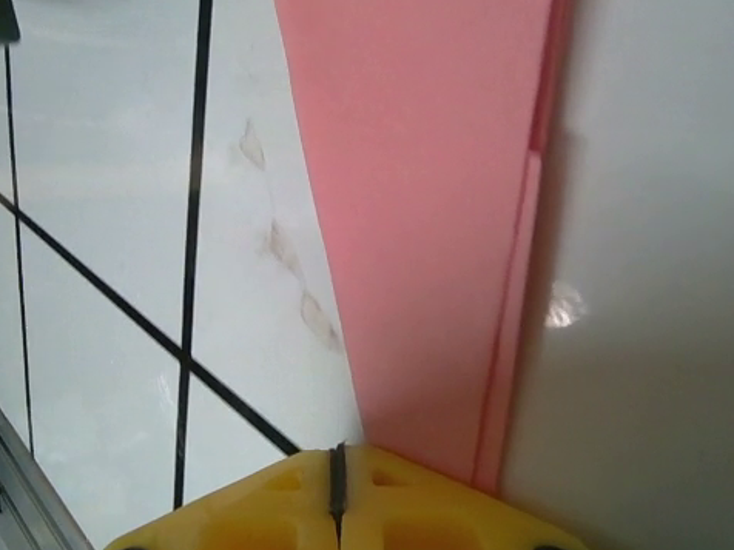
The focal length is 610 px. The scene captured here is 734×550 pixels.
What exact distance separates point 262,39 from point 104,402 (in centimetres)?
11.8

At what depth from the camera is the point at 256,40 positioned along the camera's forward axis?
94mm

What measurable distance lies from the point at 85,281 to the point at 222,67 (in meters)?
0.085

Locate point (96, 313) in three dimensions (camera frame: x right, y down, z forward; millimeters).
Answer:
(-72, 10, 157)

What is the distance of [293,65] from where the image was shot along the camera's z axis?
0.089 meters

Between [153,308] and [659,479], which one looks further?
[153,308]

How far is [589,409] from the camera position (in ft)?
0.227

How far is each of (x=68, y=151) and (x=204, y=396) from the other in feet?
0.245

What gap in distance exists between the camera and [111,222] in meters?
0.141

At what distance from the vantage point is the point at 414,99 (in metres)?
0.076

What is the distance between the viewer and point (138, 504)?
0.163 meters

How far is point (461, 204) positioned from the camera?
74mm

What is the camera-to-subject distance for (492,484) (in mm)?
78

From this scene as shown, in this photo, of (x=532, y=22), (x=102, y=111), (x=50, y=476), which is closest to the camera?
(x=532, y=22)

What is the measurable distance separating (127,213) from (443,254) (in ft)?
0.284

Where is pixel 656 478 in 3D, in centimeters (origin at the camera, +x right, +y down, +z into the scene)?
(3.0, 2.1, 6.6)

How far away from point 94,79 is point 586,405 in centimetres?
12.2

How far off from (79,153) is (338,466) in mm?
108

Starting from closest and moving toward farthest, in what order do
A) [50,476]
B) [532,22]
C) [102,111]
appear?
[532,22] → [102,111] → [50,476]

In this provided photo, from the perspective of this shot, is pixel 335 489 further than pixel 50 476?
No

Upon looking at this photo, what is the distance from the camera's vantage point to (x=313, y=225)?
94mm

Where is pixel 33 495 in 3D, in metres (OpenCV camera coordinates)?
(-0.134, 0.088, 0.236)
